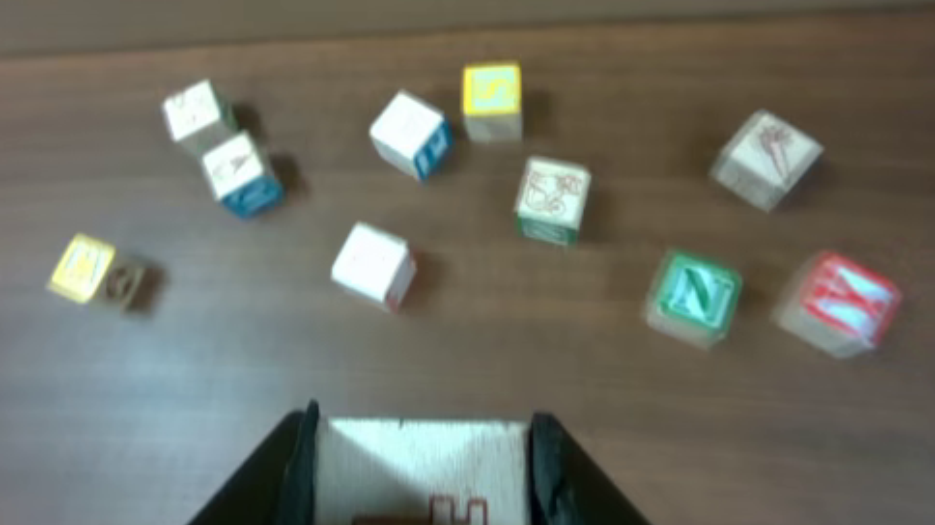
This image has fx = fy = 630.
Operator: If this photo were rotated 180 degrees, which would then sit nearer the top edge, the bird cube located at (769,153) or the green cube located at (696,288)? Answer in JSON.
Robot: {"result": "the green cube"}
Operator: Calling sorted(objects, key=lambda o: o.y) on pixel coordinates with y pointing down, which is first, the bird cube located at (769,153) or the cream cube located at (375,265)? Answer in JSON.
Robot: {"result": "the bird cube"}
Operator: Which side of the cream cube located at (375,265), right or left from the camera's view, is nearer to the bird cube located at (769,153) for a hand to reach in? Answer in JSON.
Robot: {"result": "right"}
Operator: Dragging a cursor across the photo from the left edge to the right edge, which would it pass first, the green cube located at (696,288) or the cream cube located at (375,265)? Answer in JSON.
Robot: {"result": "the cream cube"}
